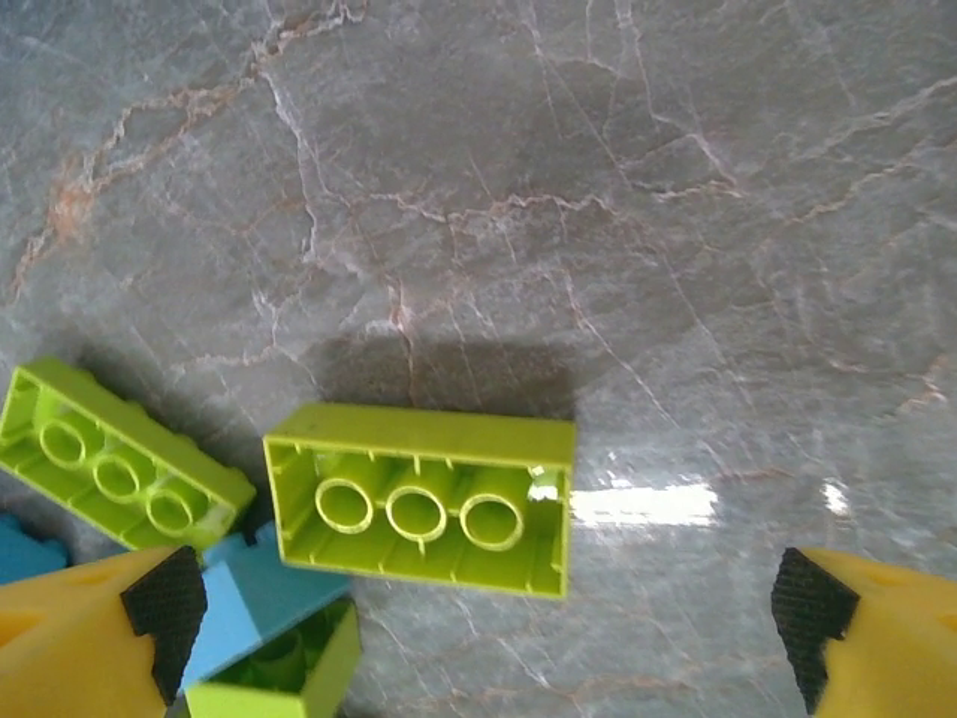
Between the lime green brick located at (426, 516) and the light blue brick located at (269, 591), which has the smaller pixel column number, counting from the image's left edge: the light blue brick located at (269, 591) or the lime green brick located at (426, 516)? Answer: the light blue brick
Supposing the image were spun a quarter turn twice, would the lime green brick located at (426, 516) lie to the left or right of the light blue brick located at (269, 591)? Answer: left
